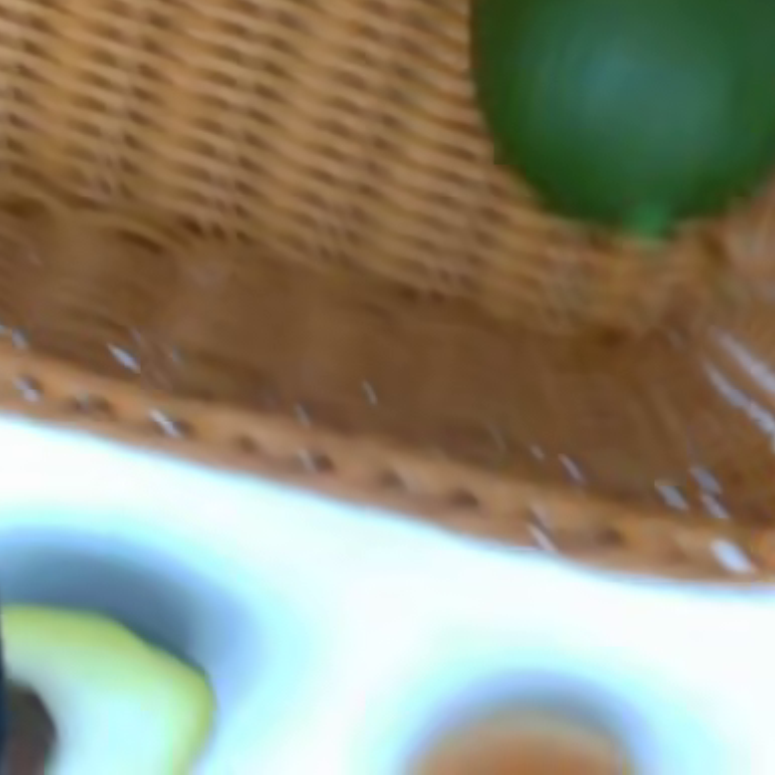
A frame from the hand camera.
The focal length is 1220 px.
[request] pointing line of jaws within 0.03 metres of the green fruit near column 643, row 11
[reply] no
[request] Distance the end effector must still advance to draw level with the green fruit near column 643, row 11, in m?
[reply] 0.110
